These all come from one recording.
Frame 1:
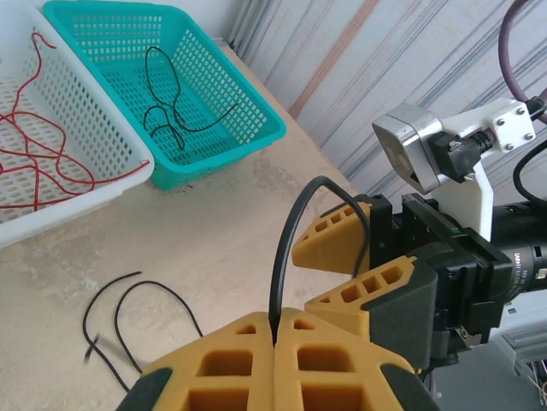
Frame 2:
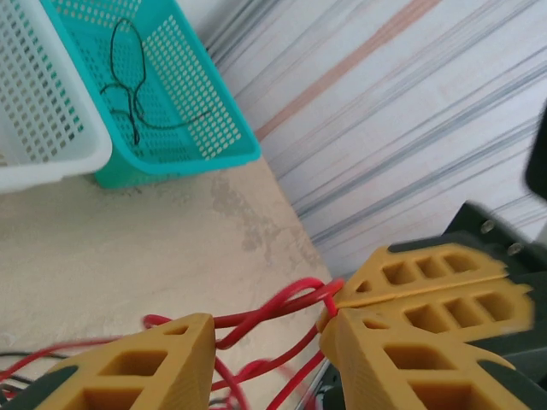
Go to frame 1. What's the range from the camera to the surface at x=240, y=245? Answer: 54.4 cm
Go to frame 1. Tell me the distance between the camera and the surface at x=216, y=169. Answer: 60.2 cm
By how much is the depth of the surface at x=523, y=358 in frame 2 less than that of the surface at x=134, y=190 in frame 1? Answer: 41.7 cm
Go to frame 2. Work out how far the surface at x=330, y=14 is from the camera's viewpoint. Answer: 70.9 cm
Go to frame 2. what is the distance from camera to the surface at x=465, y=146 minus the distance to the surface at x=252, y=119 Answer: -21.6 cm
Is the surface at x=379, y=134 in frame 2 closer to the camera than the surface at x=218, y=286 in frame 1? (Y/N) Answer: N
